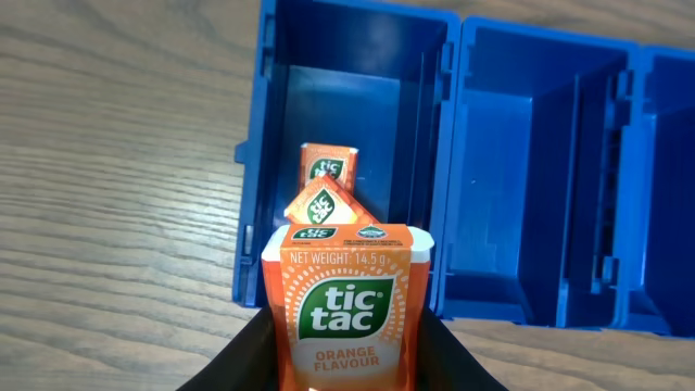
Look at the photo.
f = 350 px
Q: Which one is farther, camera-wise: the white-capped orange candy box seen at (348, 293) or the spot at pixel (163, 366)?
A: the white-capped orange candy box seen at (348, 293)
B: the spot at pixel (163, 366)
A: B
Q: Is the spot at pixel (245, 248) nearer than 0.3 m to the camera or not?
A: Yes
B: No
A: A
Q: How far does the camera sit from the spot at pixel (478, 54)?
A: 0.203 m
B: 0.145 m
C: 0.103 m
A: A
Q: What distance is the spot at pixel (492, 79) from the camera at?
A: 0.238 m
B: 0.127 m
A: A
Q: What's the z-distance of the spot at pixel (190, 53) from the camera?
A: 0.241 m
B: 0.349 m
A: A
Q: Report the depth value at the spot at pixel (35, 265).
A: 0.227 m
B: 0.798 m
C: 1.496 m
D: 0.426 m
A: A
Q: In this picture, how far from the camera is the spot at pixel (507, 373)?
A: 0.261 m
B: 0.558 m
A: A
